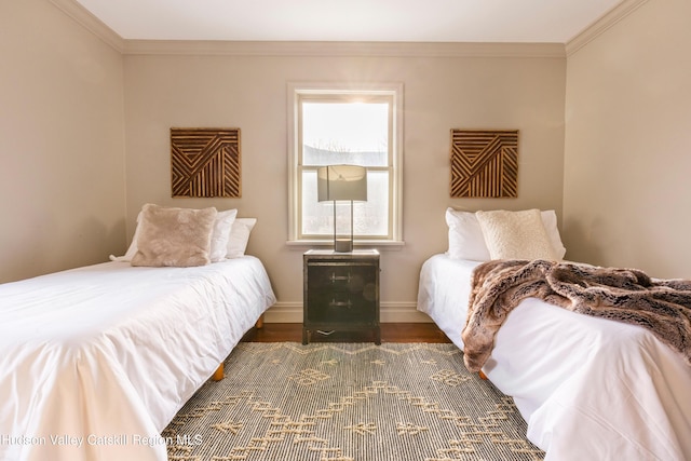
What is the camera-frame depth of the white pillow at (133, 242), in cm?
263.1
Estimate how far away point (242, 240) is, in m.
2.908
